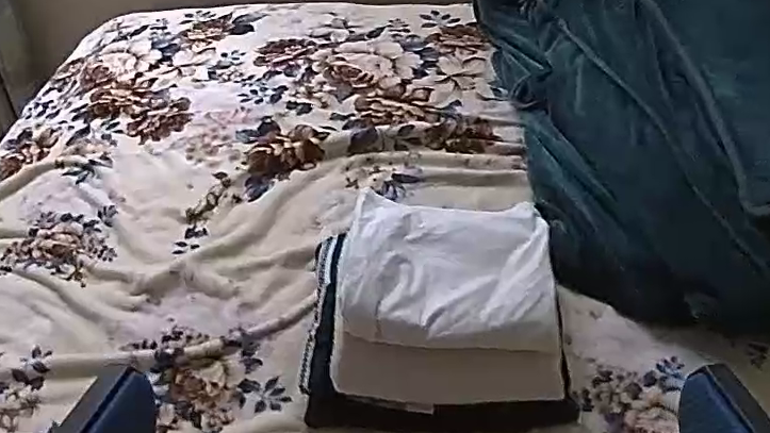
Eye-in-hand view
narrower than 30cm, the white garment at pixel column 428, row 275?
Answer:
yes
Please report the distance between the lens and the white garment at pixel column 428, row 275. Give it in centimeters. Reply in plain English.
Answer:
Maybe 64.6cm.
